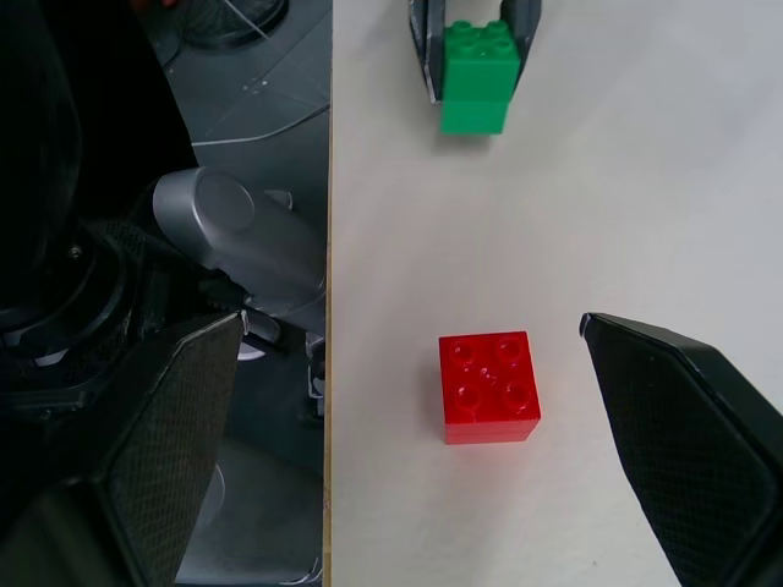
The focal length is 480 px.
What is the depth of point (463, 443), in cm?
18.3
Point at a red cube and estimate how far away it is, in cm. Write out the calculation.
Position in the image: (489, 385)
Endpoints: (441, 392), (535, 384)
Span in pixels = sqrt((535 - 441)**2 + (392 - 384)**2) = 94 px
True span ~ 3.1 cm
Depth = focal length * true span / span in pixels = 480 * 3.1 / 94 = 15.8 cm
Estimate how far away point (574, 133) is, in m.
0.26
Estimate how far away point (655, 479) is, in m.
0.07
